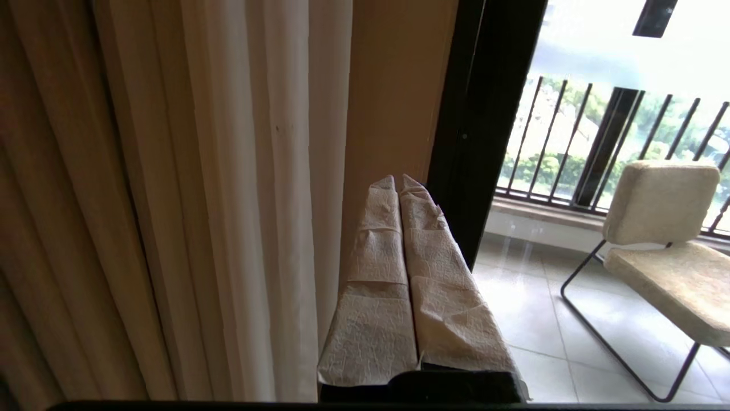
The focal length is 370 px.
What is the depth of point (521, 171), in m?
2.15
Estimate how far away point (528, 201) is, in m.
2.17
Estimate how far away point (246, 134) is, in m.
0.38
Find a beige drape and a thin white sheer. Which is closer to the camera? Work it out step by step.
Beige drape: pixel (171, 181), depth: about 45.1 cm
Thin white sheer: pixel (267, 46), depth: about 36.8 cm
Comparison: 36.8 < 45.1
Closer to the camera: thin white sheer
